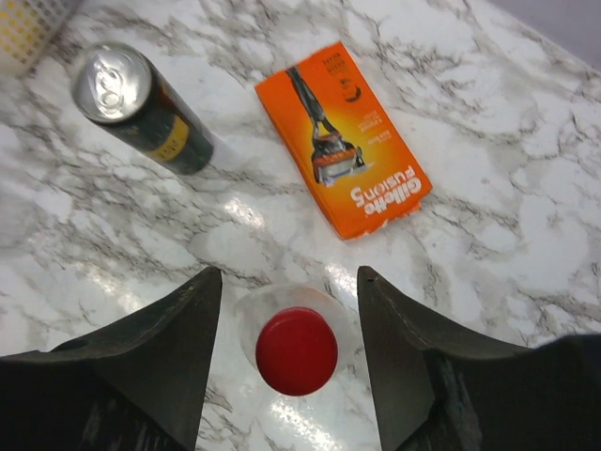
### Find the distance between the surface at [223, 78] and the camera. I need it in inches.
15.3

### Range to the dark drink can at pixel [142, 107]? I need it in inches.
9.2

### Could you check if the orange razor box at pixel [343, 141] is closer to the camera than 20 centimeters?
no

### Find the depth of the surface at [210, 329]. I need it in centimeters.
13.4

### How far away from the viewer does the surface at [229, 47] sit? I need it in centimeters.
39.4

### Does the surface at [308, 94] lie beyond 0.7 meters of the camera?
no

